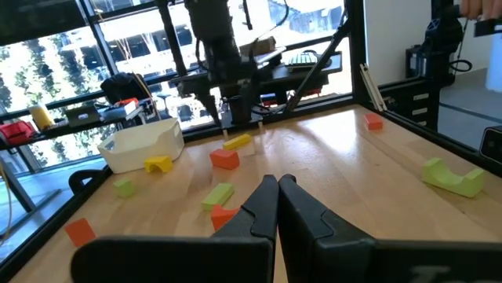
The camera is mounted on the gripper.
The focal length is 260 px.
Query: From the camera's view, which of left or right makes the statement 'the light green block at pixel column 463, row 185 lies to the ___ of the red block at pixel column 223, row 157' true?
Result: right
Query: If the gripper shifted slightly left, as seen from its camera, would its distance to the light green block at pixel column 463, row 185 become larger or smaller?
Result: larger
